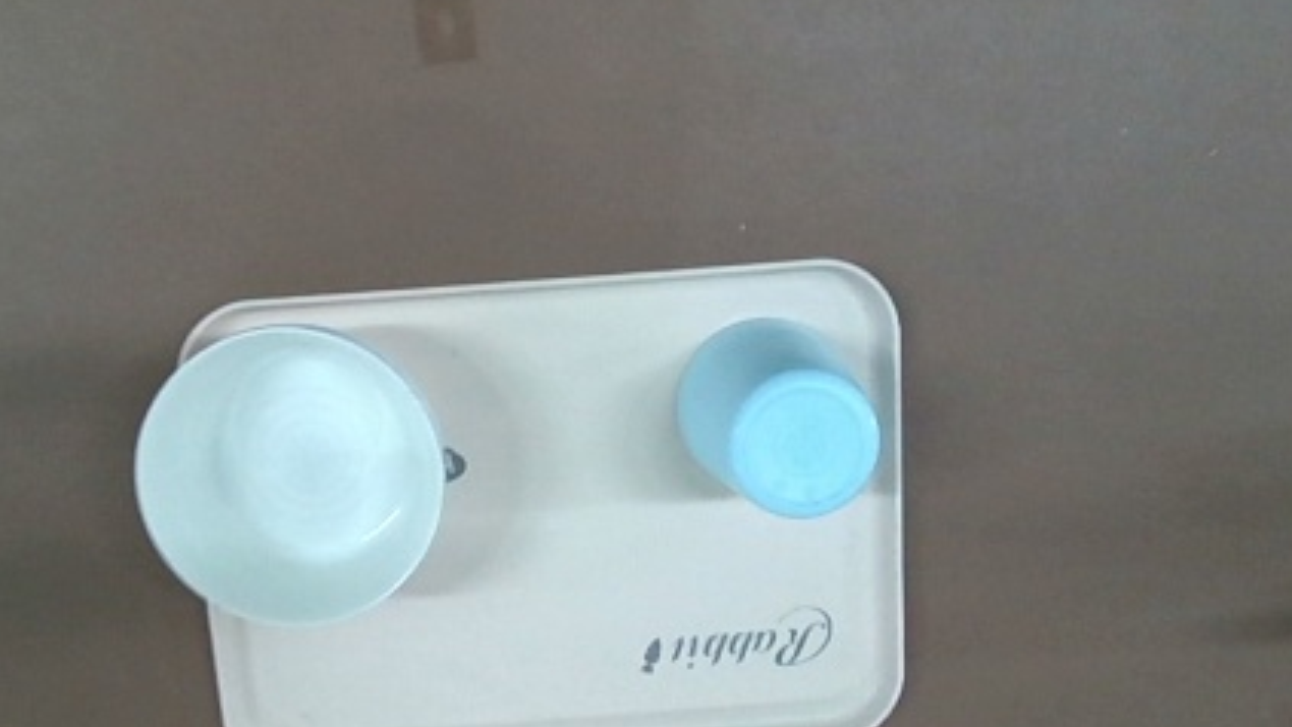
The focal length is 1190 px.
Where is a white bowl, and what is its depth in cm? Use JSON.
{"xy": [291, 459], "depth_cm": 50.0}
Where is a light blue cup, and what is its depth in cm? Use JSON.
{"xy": [774, 413], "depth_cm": 42.6}
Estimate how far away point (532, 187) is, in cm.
49.7
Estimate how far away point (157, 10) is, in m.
0.48
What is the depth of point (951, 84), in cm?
49.2
